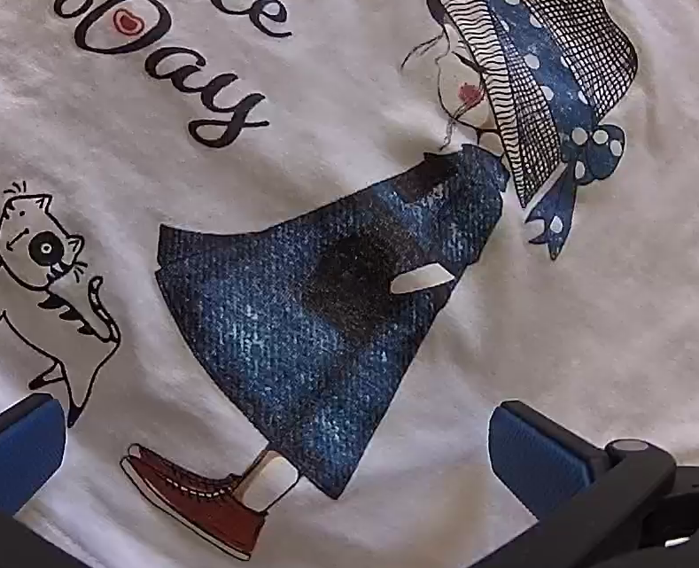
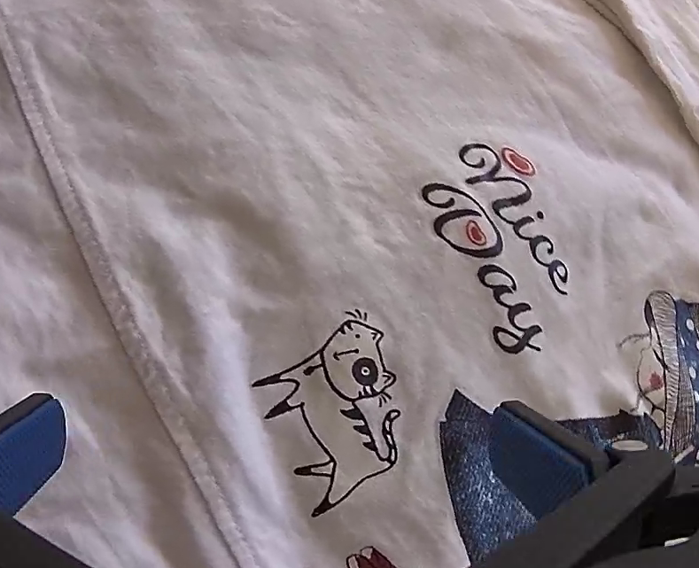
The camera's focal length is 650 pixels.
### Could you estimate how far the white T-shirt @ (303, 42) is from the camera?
That's 9.4 inches.

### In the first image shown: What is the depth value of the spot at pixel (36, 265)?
Looks like 6.0 inches.

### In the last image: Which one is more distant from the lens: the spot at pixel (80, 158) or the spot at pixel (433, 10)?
The spot at pixel (433, 10) sits farther back.

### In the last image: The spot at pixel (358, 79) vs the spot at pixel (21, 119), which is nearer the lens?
Should be the spot at pixel (21, 119).

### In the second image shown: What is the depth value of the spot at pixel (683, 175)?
Roughly 10.9 inches.

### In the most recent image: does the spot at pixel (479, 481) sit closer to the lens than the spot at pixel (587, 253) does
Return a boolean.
true

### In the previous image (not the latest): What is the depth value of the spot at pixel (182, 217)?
6.1 inches from the camera.

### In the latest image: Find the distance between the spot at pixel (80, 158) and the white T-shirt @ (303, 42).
Close to 3.8 inches.

